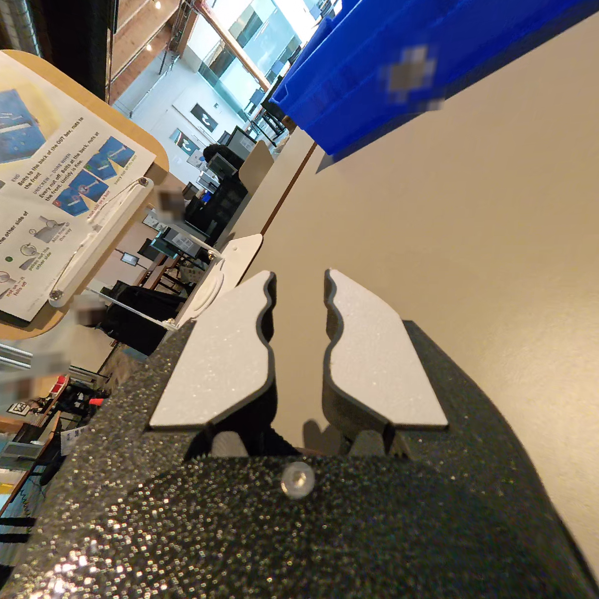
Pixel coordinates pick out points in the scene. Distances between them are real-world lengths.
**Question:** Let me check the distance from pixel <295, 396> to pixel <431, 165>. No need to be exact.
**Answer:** 8 inches

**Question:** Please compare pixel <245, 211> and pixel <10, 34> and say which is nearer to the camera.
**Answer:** Pixel <245, 211>

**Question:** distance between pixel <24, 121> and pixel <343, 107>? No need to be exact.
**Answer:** 16 inches

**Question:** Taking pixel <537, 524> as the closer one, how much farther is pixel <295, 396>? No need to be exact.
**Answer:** 6 inches

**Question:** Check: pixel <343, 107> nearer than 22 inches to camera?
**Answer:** Yes

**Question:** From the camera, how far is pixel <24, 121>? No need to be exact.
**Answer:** 14 inches

